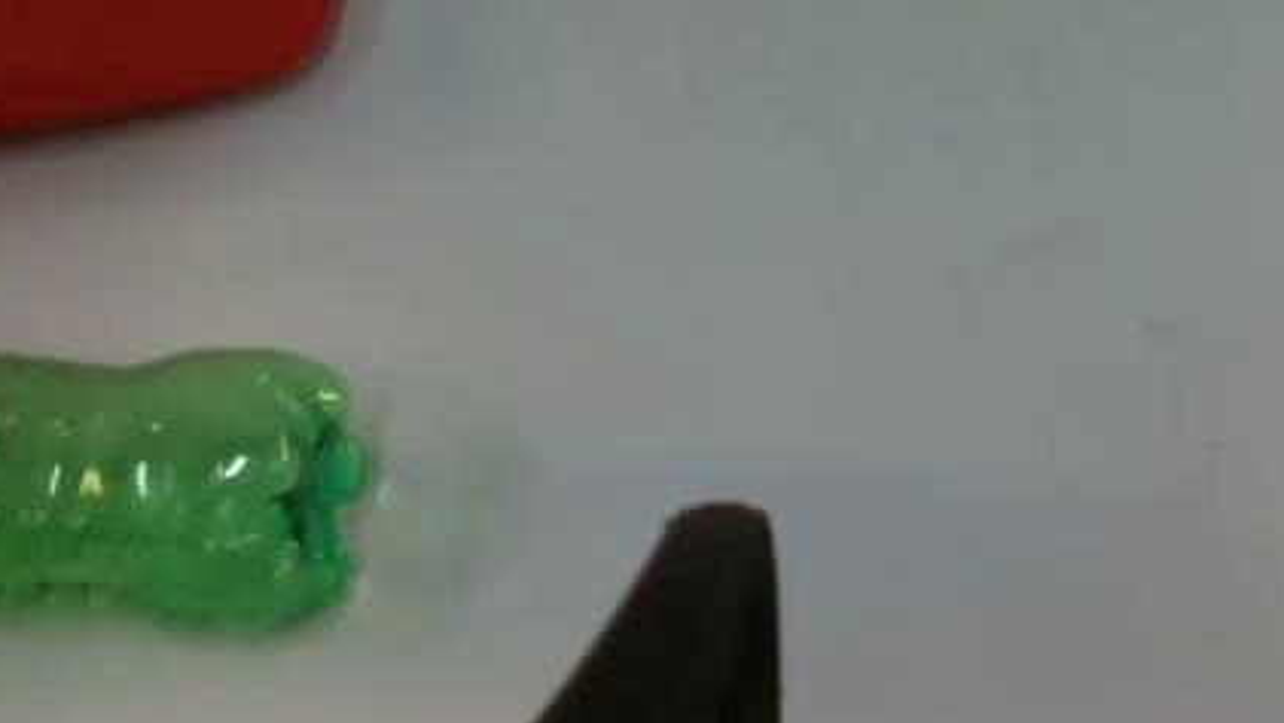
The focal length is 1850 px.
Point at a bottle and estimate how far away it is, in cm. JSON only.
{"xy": [178, 489], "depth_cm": 39.7}
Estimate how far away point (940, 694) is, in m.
0.401
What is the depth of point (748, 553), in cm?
10.7
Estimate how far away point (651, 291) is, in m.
0.473
